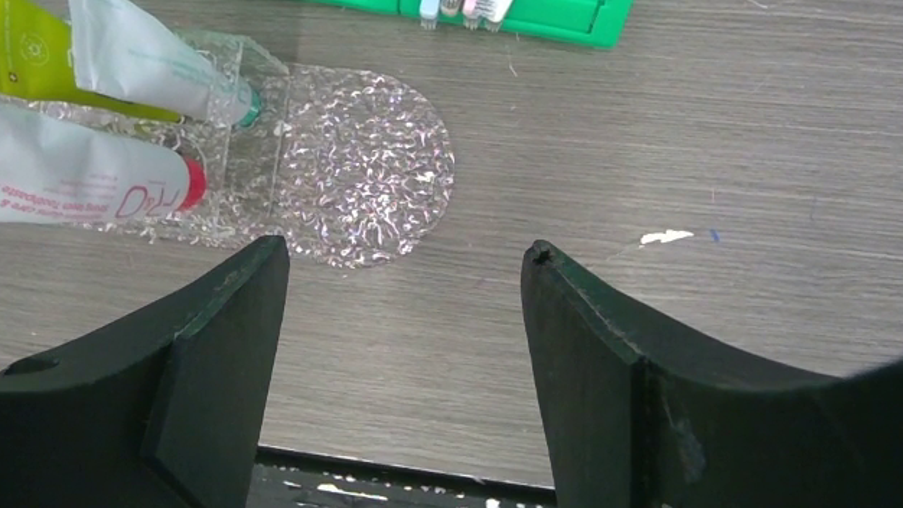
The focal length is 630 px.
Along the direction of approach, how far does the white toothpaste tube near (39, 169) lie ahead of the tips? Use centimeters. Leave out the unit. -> 4.6
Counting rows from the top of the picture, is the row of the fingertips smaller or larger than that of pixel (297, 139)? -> larger
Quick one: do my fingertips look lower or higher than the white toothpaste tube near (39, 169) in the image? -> lower
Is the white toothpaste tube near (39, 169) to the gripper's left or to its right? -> left
